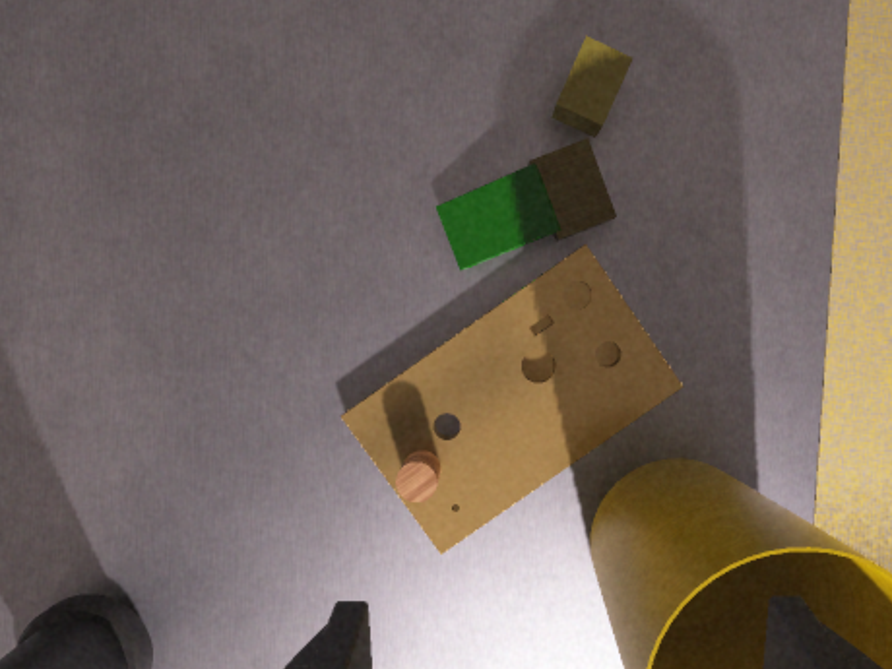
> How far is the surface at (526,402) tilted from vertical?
about 90 deg
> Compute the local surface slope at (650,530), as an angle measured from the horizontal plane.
about 88 deg
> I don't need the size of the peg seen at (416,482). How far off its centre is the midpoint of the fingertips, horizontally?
about 8.0 cm
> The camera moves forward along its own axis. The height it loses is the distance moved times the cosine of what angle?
about 4 deg
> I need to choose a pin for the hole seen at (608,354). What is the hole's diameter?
about 1.8 cm
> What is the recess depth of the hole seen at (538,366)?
about 1.2 cm
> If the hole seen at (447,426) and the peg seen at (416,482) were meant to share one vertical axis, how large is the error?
about 3.5 cm
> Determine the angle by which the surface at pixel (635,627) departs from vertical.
about 1 deg
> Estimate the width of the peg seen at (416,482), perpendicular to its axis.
about 2.7 cm
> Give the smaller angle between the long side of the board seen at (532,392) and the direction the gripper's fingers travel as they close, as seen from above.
about 34 deg
